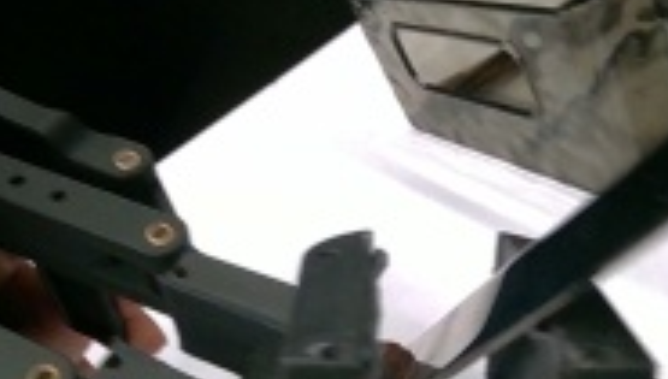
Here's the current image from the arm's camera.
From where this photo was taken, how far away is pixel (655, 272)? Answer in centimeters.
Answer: about 23.6 centimetres
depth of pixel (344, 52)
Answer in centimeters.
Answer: about 50.7 centimetres
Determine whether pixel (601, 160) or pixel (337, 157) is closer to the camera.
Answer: pixel (601, 160)
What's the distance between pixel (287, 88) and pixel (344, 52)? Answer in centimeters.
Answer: about 4.3 centimetres
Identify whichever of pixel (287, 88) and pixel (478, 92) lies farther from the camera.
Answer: pixel (287, 88)
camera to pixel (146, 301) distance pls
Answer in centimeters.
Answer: about 15.2 centimetres
